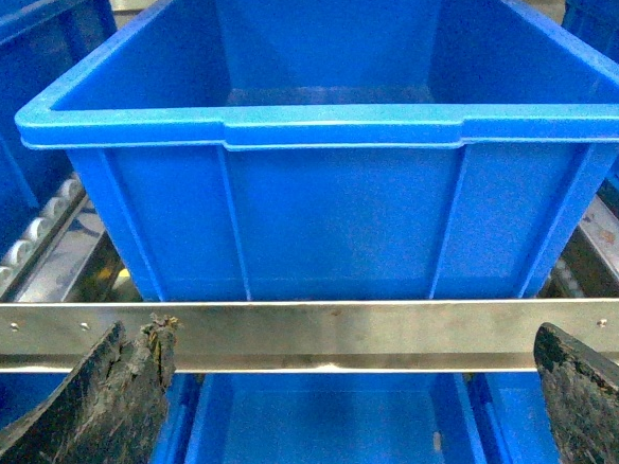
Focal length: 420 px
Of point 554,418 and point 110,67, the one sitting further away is point 110,67.
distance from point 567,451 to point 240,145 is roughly 7.3 in
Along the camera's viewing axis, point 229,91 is 25.7 in out.
